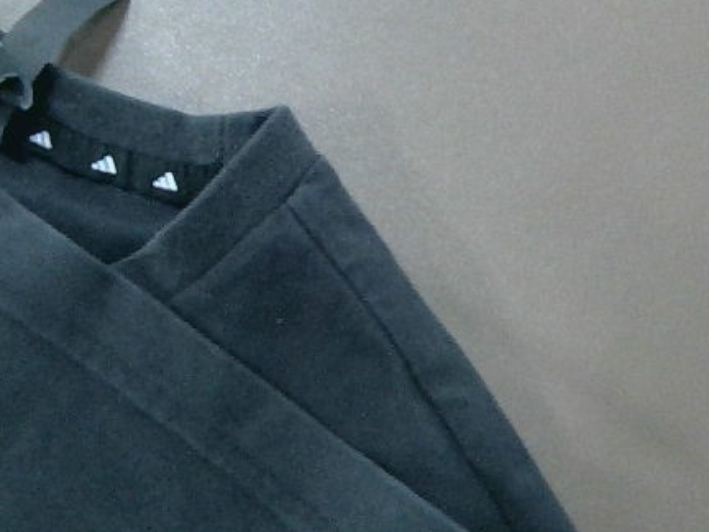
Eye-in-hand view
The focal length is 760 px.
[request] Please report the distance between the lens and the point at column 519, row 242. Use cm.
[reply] approx. 17.9 centimetres
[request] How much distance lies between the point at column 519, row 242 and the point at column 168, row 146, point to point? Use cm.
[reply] approx. 8.9 centimetres
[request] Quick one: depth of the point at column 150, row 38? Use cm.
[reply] approx. 20.2 centimetres
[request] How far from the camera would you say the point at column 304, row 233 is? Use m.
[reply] approx. 0.181 metres
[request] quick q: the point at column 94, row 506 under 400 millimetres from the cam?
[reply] yes
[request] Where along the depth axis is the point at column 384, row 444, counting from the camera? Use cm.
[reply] approx. 17.0 centimetres
